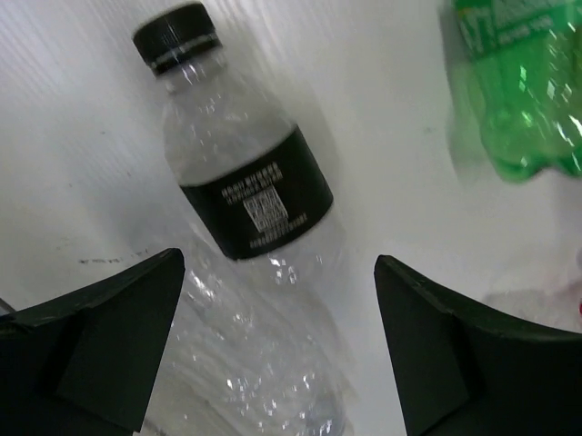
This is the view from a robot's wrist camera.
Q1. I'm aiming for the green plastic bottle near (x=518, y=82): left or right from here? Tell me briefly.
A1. Relative to the end effector, the green plastic bottle near (x=518, y=82) falls on the right.

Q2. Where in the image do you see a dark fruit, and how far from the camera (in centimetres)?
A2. I'd need a view that shows the dark fruit, and this one doesn't.

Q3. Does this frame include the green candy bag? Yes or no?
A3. No

